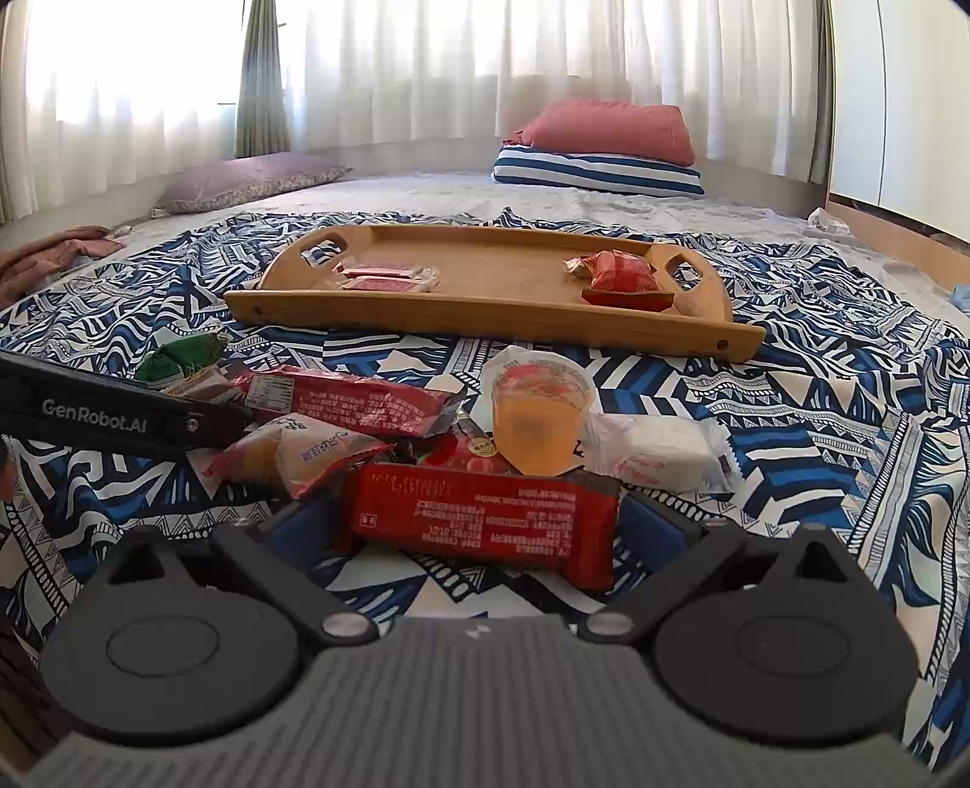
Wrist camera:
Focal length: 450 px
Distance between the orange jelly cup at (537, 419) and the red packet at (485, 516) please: 5.2 cm
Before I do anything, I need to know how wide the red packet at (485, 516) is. Maybe 2.6 cm.
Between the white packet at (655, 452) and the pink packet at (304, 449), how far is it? About 12.8 cm.
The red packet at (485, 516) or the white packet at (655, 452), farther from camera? The white packet is further away.
